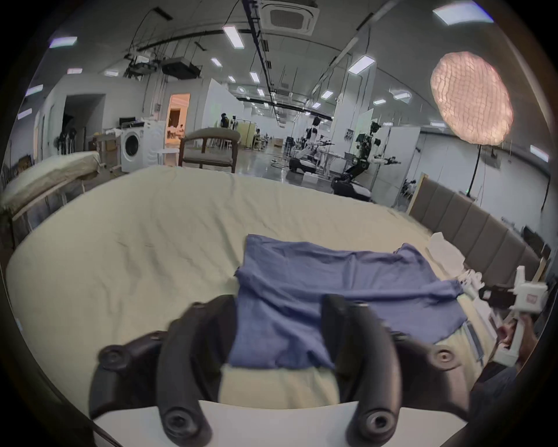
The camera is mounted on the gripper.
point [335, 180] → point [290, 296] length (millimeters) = 2801
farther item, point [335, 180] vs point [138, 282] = point [335, 180]
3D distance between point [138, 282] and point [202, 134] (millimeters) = 1842
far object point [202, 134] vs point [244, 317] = point [202, 134]
